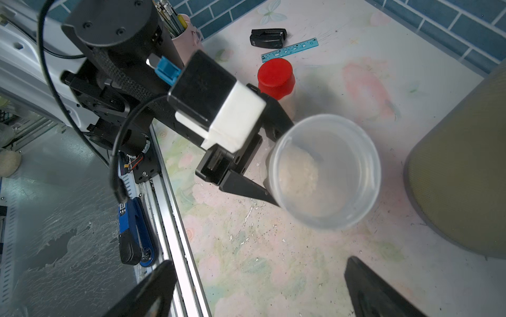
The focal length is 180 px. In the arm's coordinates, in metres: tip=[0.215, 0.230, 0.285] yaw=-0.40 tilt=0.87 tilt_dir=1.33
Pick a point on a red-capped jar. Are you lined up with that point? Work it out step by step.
Red-capped jar: at (276, 78)
Going straight down, the gripper lands at: (282, 250)
Offset right in the image ≈ 0.011 m, ignoring height (the point only appears left of the landing spot because of the viewpoint)
Offset up in the image ≈ 0.269 m
Image right, in the arm's axes = (cos(yaw), sin(yaw)) = (cos(-0.40), sin(-0.40)) = (0.921, -0.389)
Image up, in the arm's axes = (-sin(yaw), cos(yaw)) = (0.389, 0.921)
Move = offset right × image right + offset up × image up = 0.011 × (0.921, -0.389) + 0.269 × (0.389, 0.921) = (0.115, 0.243) m
Goal = tip + move = (0.215, 0.230) + (0.115, 0.243) = (0.330, 0.473) m
Distance to move = √(0.115² + 0.243²) = 0.269 m
Lined up (within 0.02 m)? 0.269 ≥ 0.02, so no
